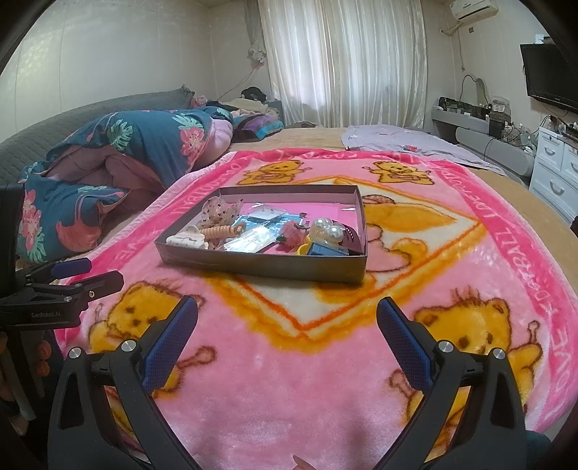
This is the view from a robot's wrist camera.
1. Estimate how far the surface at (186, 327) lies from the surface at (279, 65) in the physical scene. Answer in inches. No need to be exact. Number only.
120
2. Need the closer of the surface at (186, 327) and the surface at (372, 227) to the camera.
surface at (186, 327)
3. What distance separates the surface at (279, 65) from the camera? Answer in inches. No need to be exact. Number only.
86
